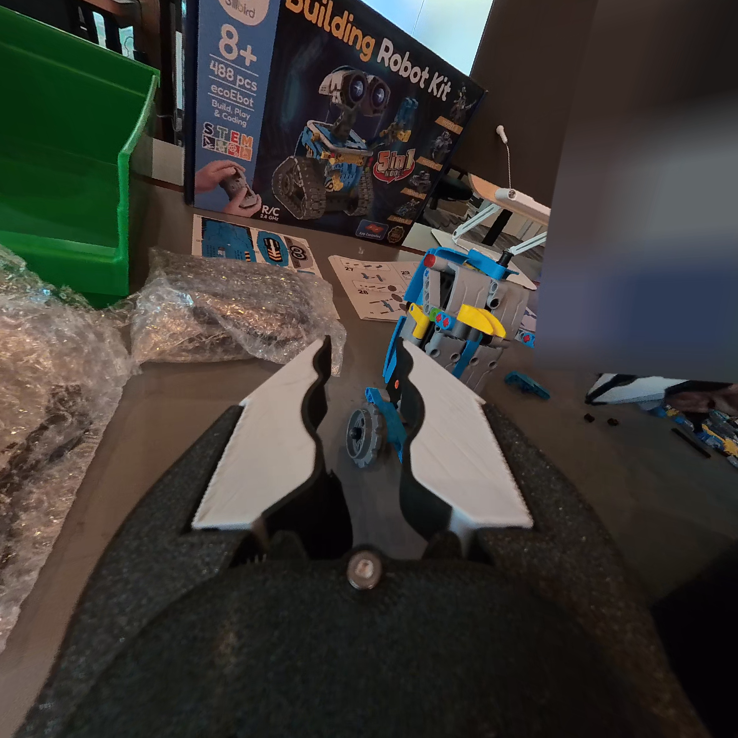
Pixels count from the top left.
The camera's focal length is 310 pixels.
Range to point 73,298? Measure in cm.

16.5 cm

closer one? point 728,534 / point 113,344

point 113,344

depth of point 73,135
Measure in cm.

32.4 cm

distance camera point 28,153
Measure in cm.

30.7 cm

